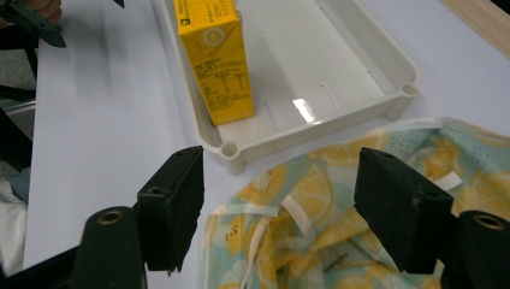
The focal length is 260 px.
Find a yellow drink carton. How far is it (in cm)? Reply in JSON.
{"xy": [209, 33], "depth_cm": 17.2}
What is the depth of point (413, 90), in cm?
22.9
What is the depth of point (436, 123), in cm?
16.5
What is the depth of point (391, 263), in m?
0.181
